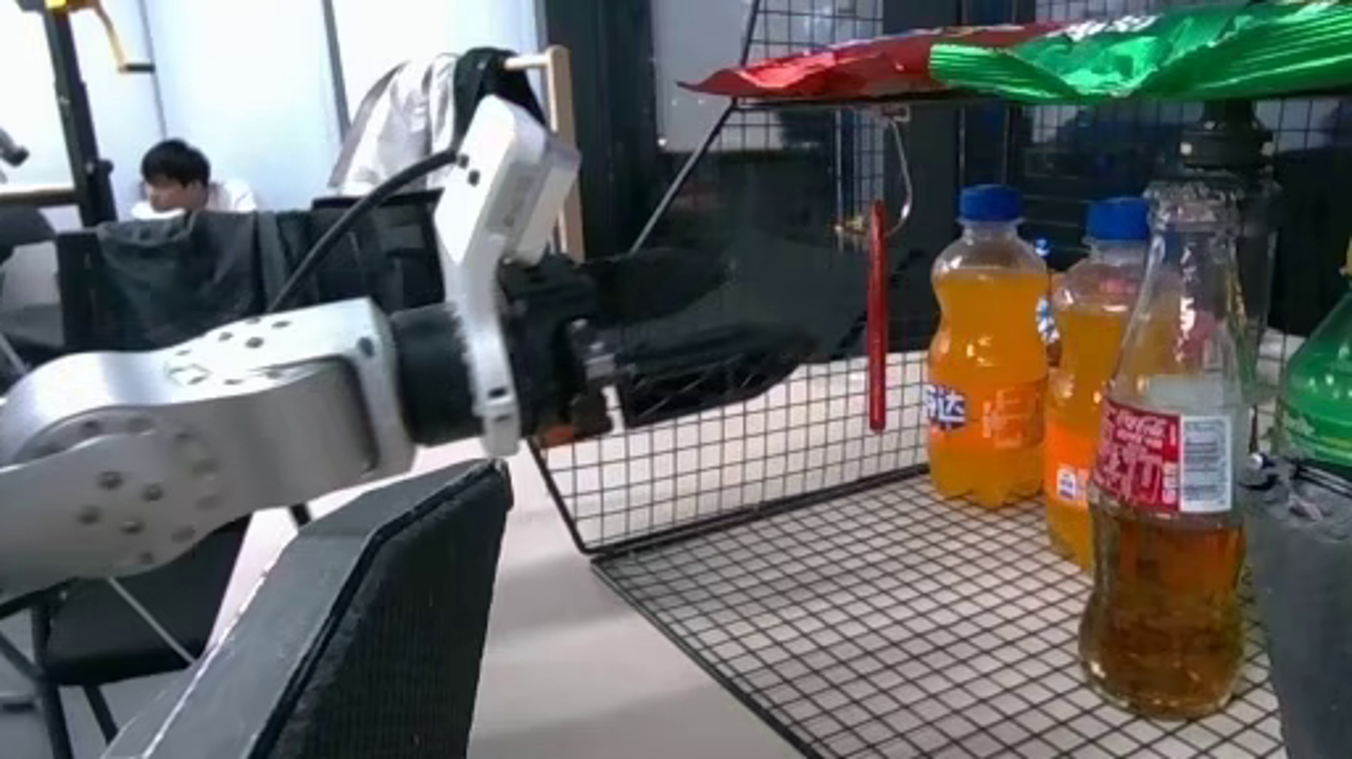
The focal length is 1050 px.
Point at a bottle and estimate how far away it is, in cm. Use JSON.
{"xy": [984, 388], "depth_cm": 51.2}
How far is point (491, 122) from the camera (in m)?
0.336
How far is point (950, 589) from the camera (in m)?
0.449
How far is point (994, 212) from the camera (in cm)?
50.0
